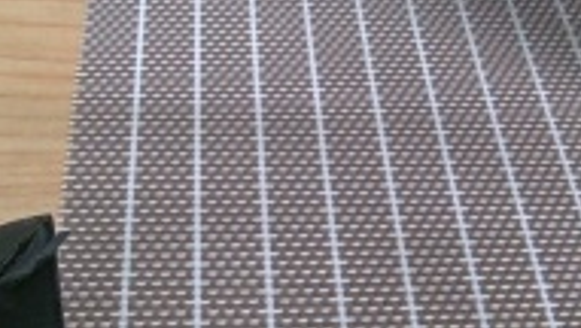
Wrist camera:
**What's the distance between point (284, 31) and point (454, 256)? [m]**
0.066 m or so.

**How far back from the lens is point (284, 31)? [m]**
Roughly 0.156 m from the viewpoint.

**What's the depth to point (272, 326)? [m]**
It's roughly 0.115 m from the lens.

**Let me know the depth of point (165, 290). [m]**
Roughly 0.117 m from the viewpoint.

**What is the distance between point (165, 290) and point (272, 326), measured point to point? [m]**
Estimated: 0.020 m.

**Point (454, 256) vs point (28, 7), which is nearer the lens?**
The closer one is point (454, 256).

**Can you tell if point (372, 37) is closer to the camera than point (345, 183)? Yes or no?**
No

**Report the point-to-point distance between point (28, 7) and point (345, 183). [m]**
It comes to 0.085 m.

